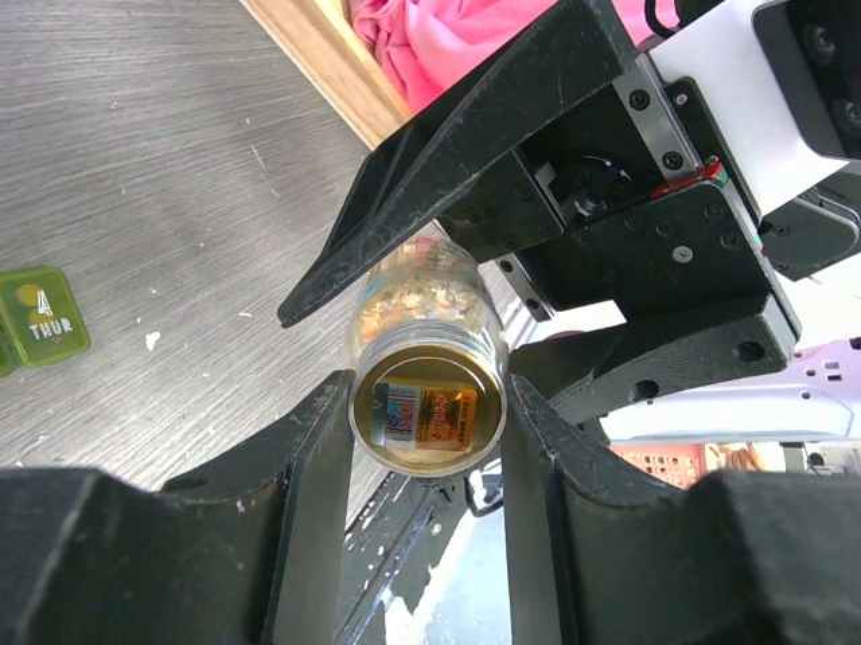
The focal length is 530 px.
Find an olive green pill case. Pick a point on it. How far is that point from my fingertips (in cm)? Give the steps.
Where the fingertips would meet: at (422, 384), depth ≈ 14.9 cm
Olive green pill case: at (41, 316), depth ≈ 22.0 cm
Ahead = object depth - fingertip depth = 22.0 - 14.9 = 7.1 cm
Right of the fingertips ≈ -16.2 cm
Down from the fingertips ≈ -2.0 cm
Straight-line distance = sqrt(ahead^2 + right^2 + down^2) = sqrt(7.1^2 + (-16.2)^2 + (-2.0)^2) = 17.8 cm
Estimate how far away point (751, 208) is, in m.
0.151
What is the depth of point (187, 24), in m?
0.332
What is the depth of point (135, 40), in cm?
29.9
